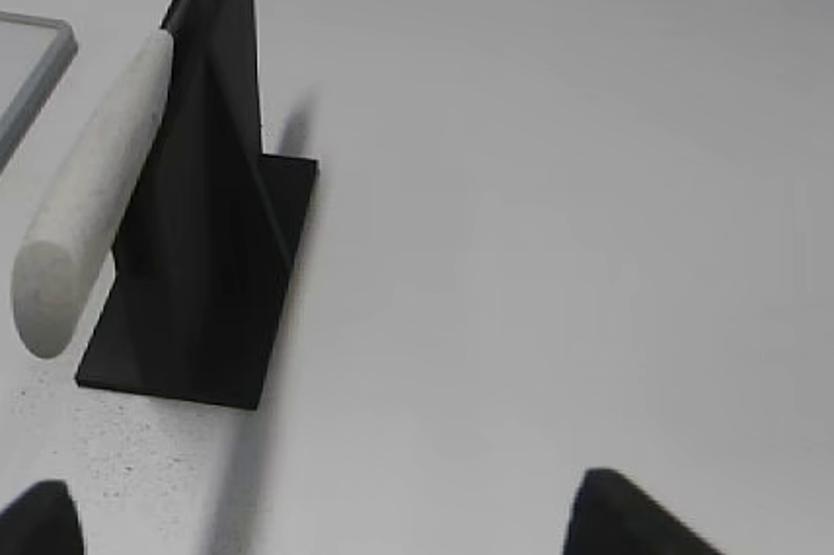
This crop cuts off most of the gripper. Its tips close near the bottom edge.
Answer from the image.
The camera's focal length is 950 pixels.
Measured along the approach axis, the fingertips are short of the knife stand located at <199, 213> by 262 millimeters.
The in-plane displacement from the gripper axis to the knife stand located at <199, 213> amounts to 46 millimeters left and 31 millimeters down.
